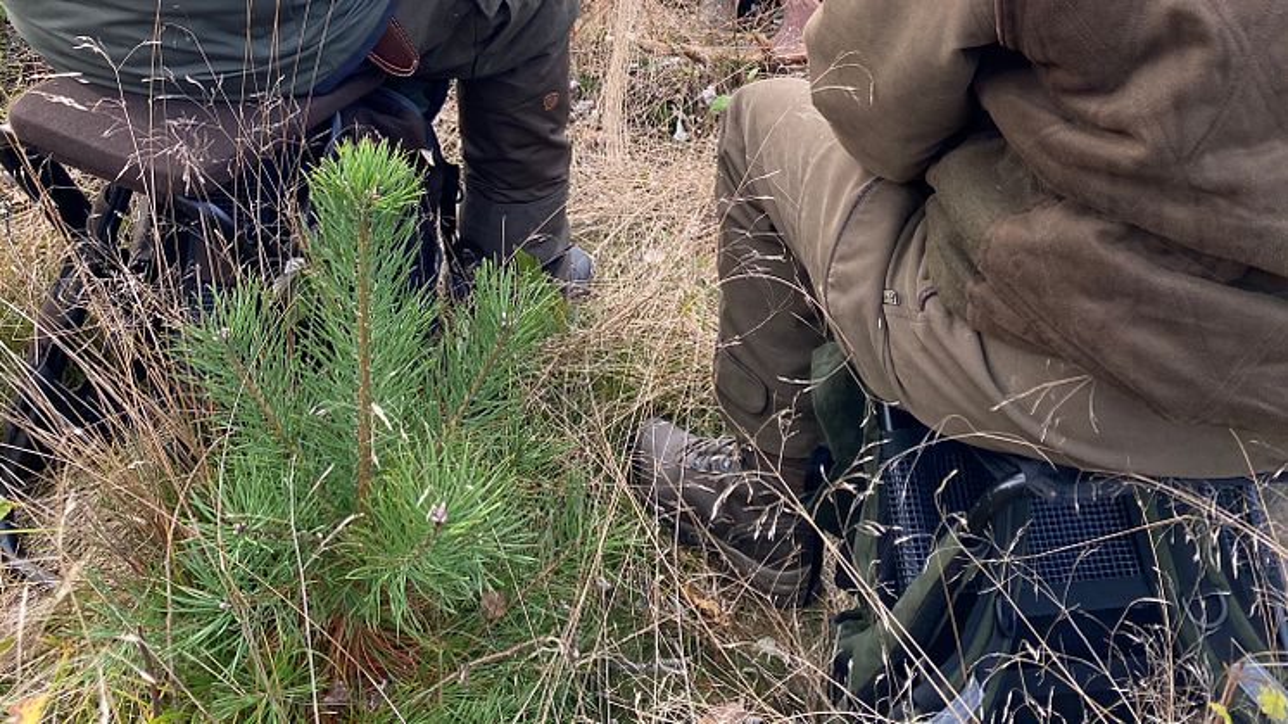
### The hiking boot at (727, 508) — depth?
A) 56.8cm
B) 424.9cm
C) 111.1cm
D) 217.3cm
D)

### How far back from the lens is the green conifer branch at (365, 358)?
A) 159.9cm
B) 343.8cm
A)

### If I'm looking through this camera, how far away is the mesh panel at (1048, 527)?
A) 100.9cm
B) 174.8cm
B)

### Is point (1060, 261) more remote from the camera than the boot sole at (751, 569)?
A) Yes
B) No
B)

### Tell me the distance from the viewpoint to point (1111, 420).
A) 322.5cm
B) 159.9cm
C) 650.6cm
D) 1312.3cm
B)

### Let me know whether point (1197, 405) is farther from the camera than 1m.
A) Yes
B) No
A)

